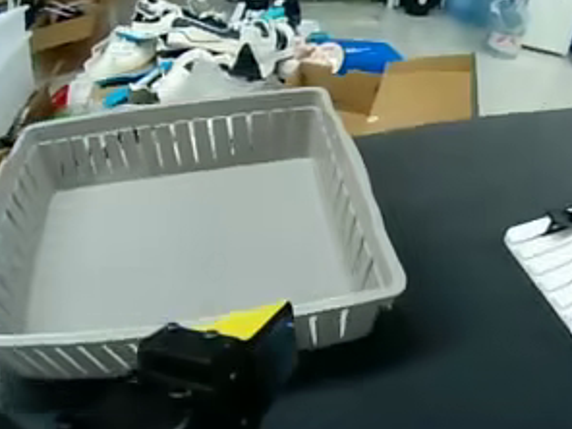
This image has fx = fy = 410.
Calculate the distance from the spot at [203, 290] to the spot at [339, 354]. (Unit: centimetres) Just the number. 12.2
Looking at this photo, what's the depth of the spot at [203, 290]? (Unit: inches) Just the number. 13.3
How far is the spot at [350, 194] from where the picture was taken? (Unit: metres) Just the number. 0.312
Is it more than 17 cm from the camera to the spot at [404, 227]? Yes
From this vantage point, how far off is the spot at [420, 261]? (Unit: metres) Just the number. 0.338
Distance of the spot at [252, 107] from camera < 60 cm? Yes
